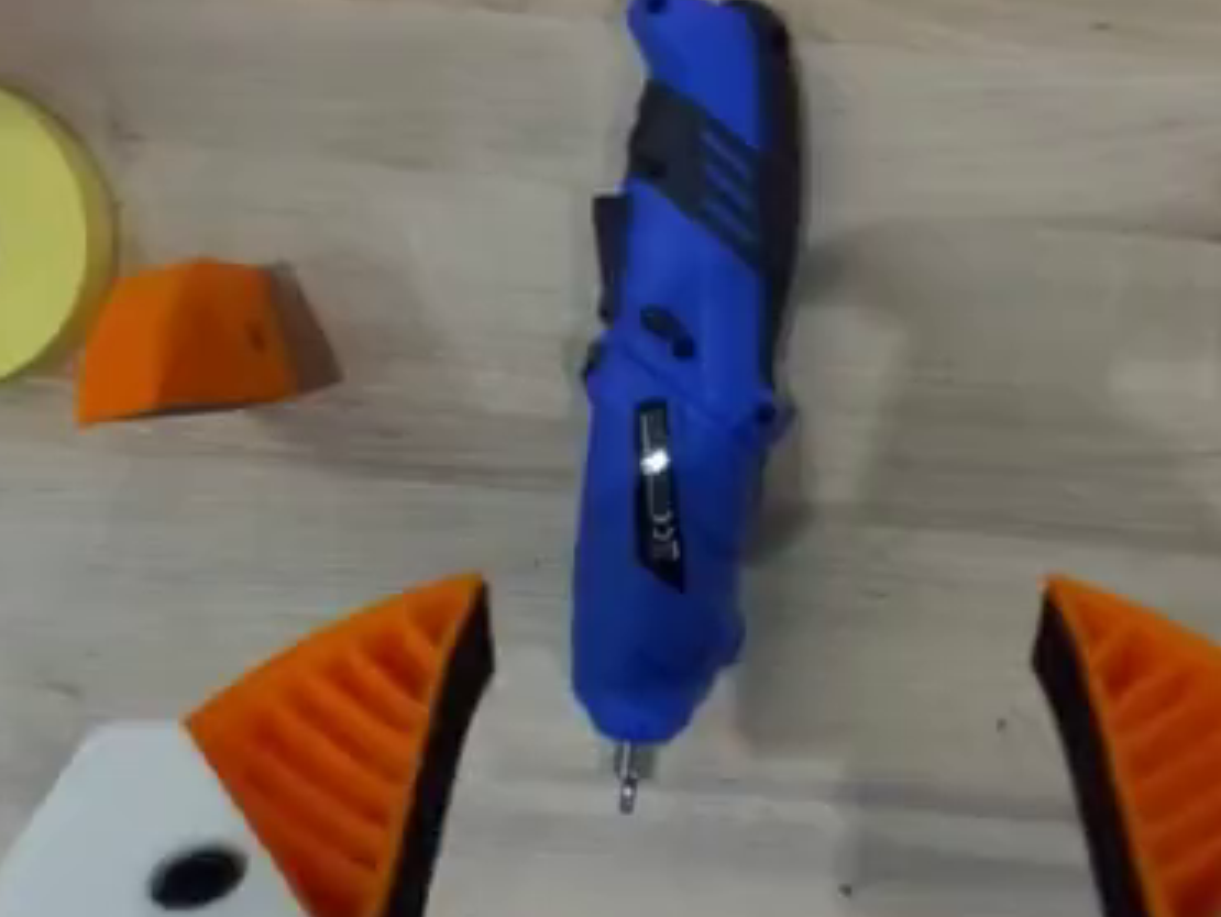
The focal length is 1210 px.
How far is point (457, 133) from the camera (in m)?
0.349
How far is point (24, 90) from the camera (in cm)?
34.8
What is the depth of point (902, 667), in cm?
37.3
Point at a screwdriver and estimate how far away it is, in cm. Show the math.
Location: (678, 354)
Edge pixels: (584, 393), (791, 406)
Size in the image = √((791 − 584)² + (406 − 393)²) = 207 px
Real size ≈ 5.7 cm
Distance from the camera = focal length × real size ÷ size in the image = 1210 × 5.7 ÷ 207 = 33.3 cm
